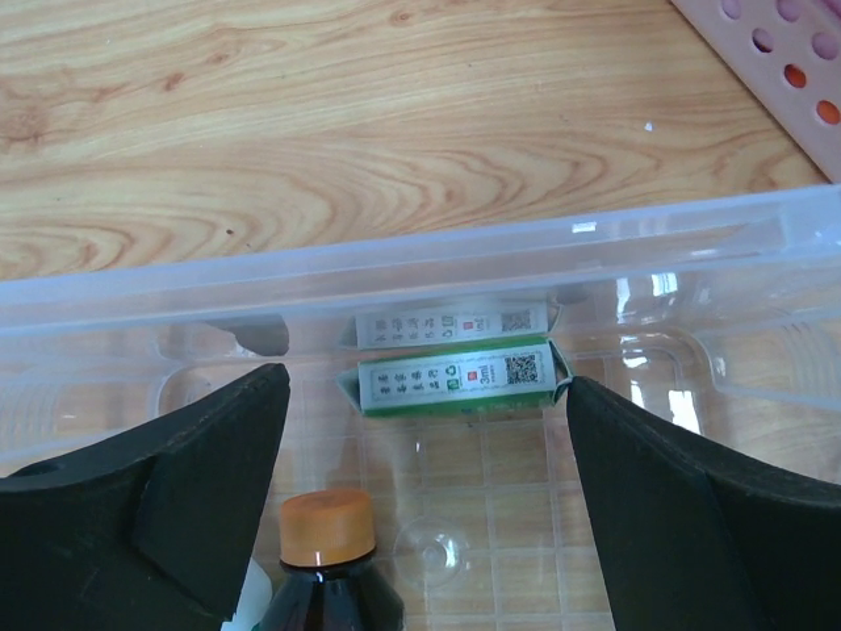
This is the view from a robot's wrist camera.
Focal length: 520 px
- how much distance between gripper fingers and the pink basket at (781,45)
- 14.5 cm
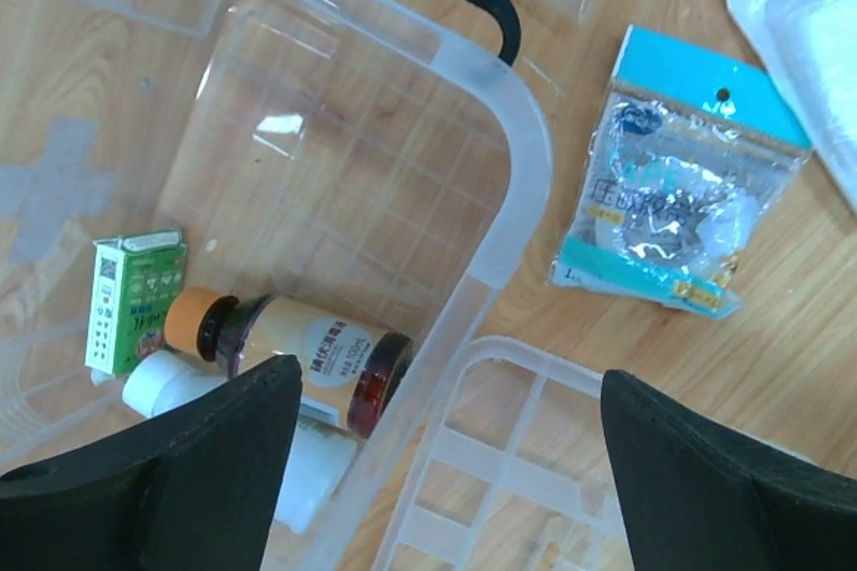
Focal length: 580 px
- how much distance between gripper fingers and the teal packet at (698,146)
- 13.2 cm
